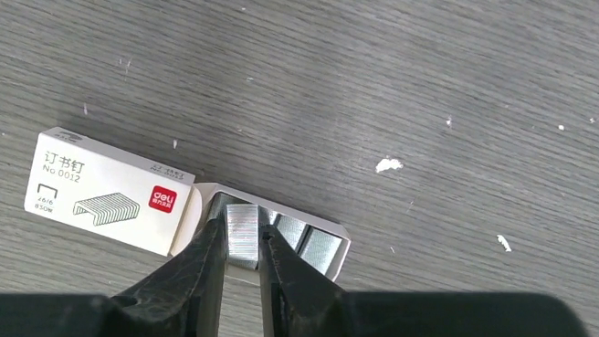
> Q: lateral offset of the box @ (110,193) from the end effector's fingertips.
My estimate is 45 mm left.
